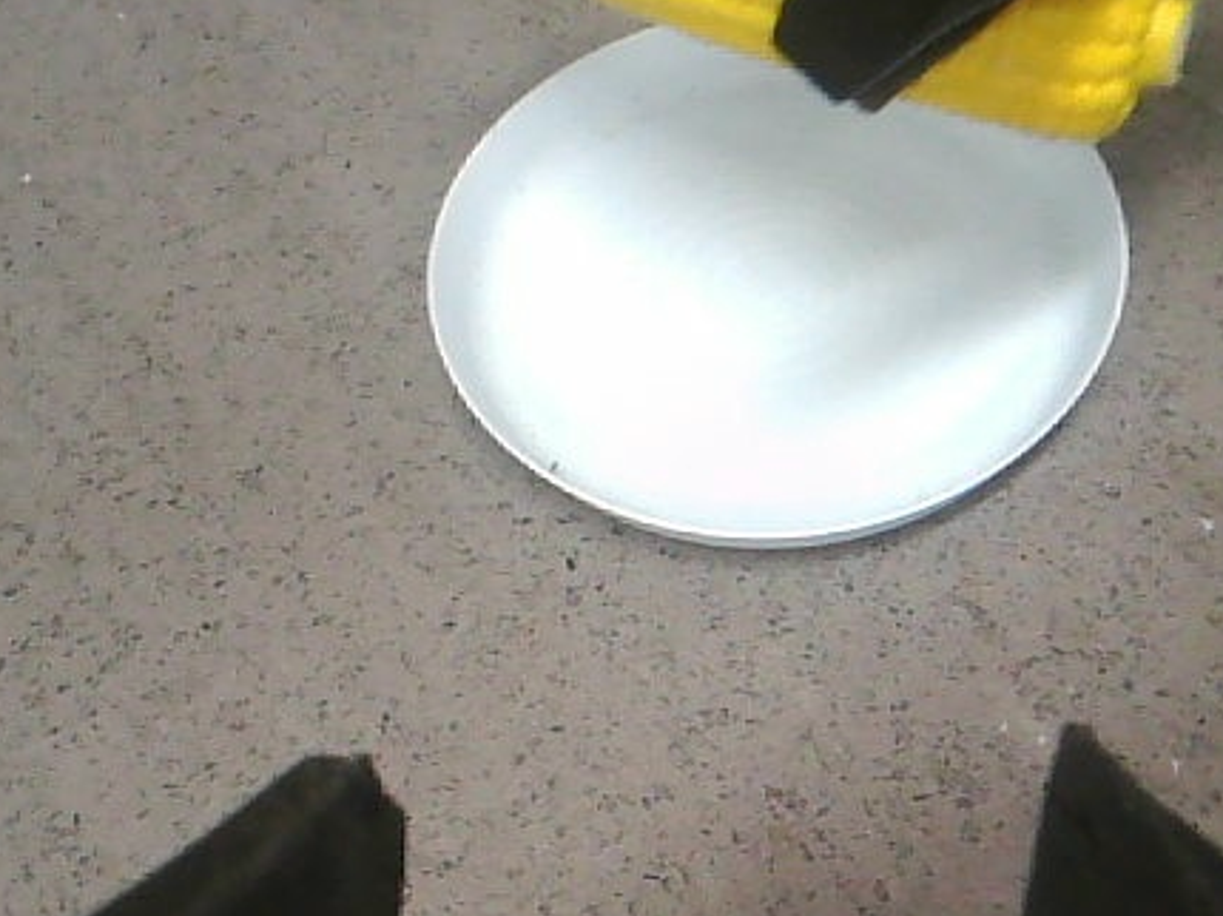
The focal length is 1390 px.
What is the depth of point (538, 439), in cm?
35.3
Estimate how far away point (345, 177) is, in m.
0.42
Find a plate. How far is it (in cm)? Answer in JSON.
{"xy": [760, 314], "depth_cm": 37.8}
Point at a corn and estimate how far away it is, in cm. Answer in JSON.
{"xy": [1065, 64], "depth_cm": 27.7}
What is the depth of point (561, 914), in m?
0.30
